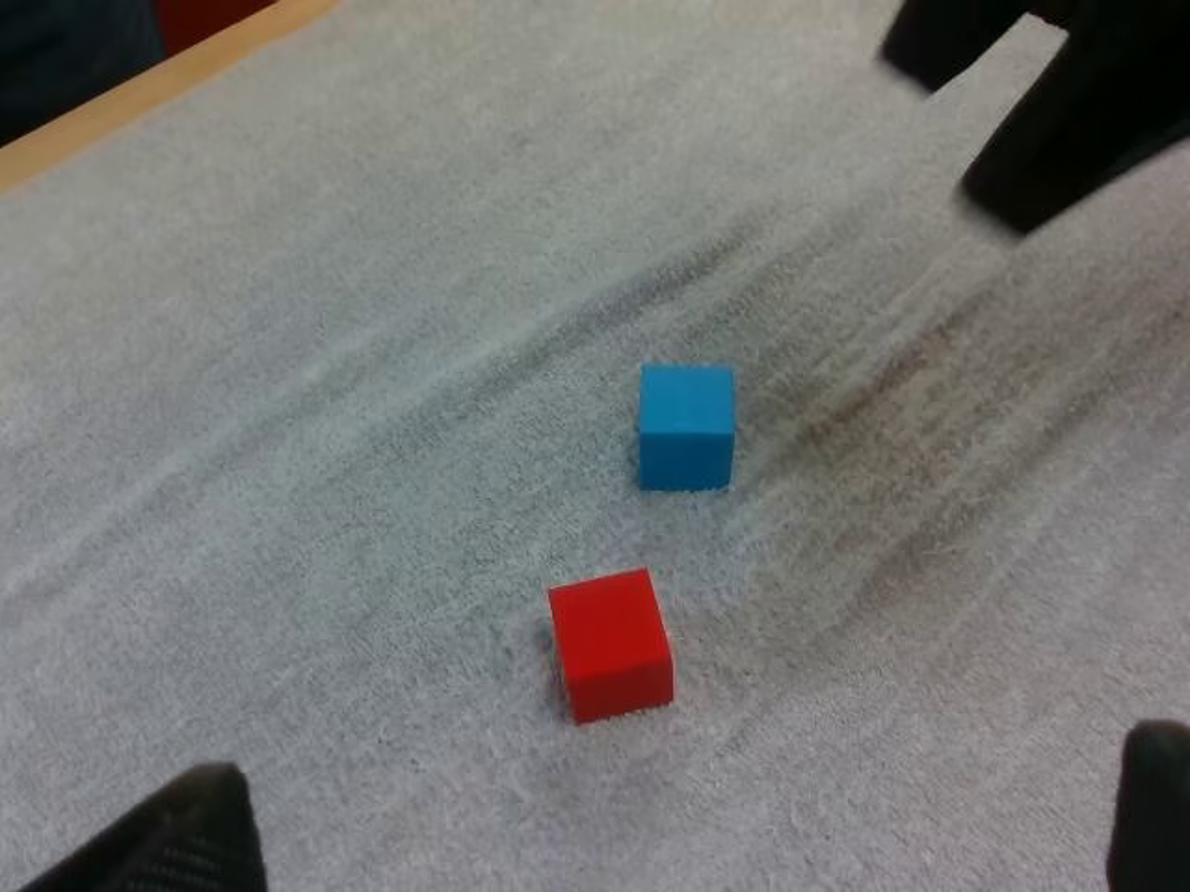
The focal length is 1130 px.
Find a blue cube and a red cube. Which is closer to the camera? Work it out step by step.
Blue cube: pixel (687, 424), depth: about 44.7 cm
Red cube: pixel (612, 643), depth: about 39.1 cm
Comparison: 39.1 < 44.7
Closer to the camera: red cube
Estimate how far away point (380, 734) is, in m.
0.413
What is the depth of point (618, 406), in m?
0.500
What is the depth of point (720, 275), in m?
0.545
